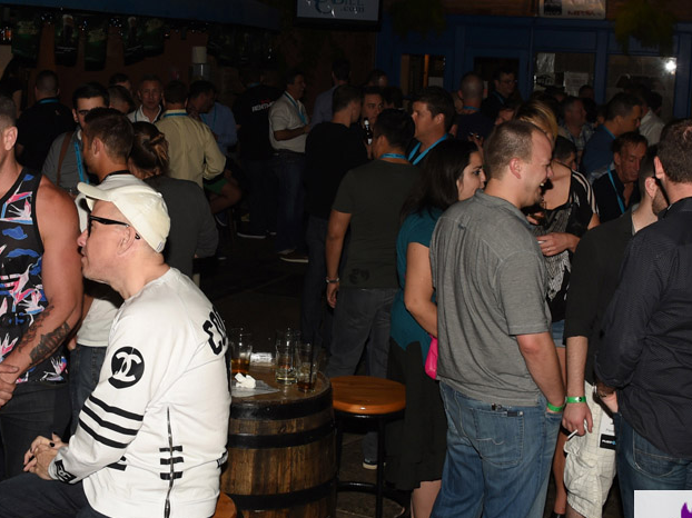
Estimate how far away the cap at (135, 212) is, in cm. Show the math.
Endpoints: (78, 183), (163, 247)
Real size ~ 26.9 cm
Size in the image = sqrt((163 - 78)**2 + (247 - 183)**2) = 106 px
Focal length ~ 1080 px
Distance = focal length * real size / size in the image = 1080 * 26.9 / 106 = 274.1 cm
